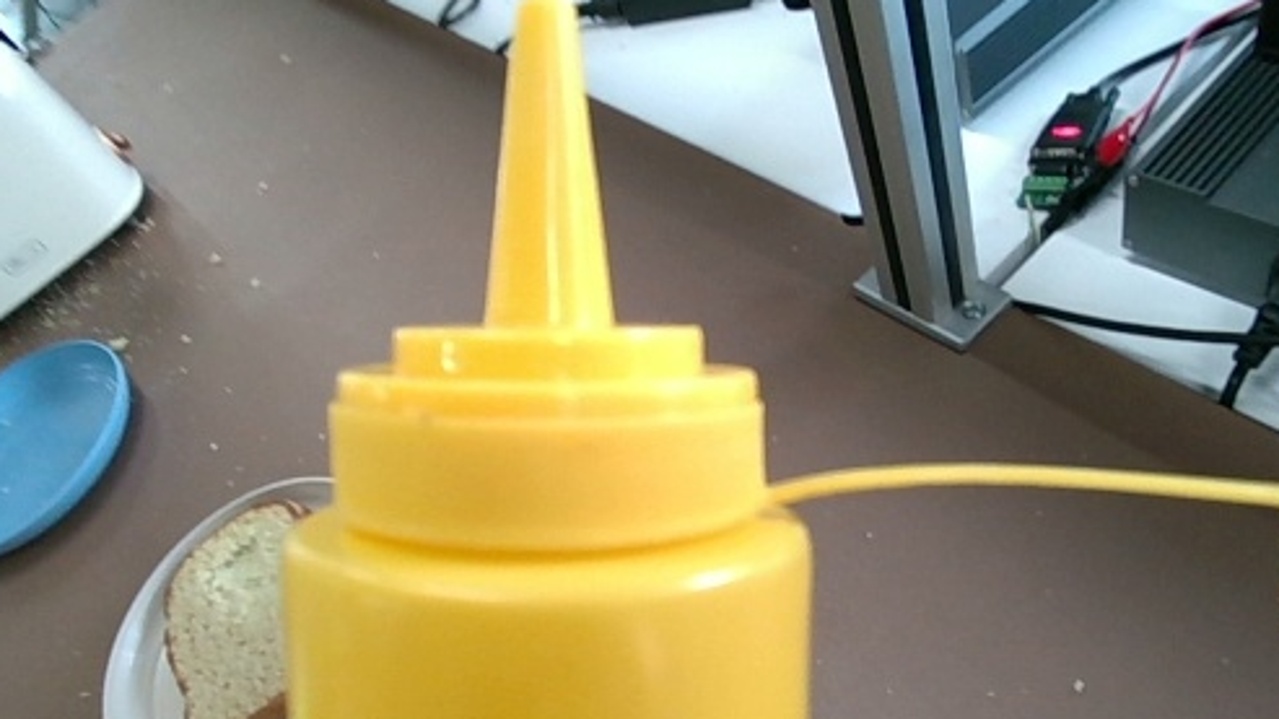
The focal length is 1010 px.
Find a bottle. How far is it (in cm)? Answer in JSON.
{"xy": [551, 580], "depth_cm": 7.8}
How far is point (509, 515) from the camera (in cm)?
7.9
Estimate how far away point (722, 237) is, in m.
0.638
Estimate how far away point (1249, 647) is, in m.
0.404
